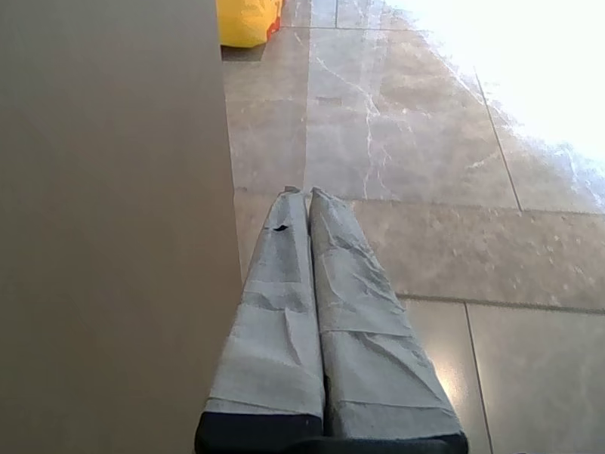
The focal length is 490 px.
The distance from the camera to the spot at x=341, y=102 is 135.4 cm.
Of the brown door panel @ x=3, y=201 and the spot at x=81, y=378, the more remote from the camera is the spot at x=81, y=378.
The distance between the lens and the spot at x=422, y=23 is 169.2 cm.
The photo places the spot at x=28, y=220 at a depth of 21.2 cm.
